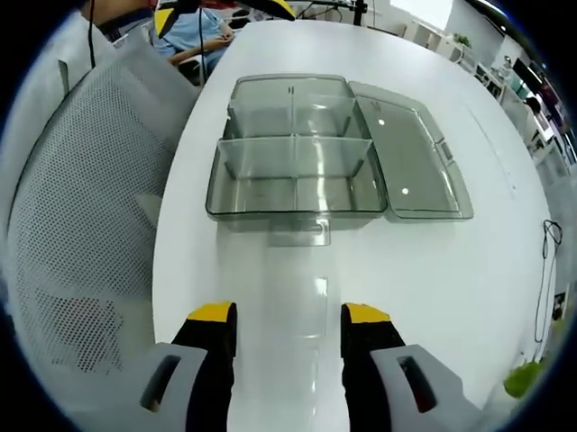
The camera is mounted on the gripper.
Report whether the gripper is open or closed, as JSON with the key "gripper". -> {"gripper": "open"}
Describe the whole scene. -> A gripper with black and yellow fingertips is held over a white table, facing a clear divided container whose lid is open to the right. A grey mesh chair stands to the left of the table. In the background are part of a person in blue and a cluttered room.
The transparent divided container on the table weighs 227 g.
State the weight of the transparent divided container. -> 227 g
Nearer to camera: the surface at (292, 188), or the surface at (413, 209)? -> The surface at (413, 209)
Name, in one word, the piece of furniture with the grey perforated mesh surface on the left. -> Chair
